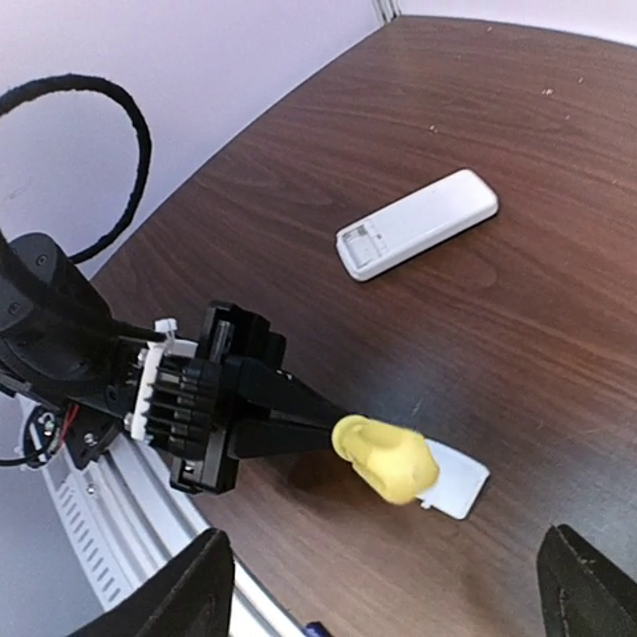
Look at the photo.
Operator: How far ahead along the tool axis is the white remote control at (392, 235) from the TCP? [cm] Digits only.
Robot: 28.9
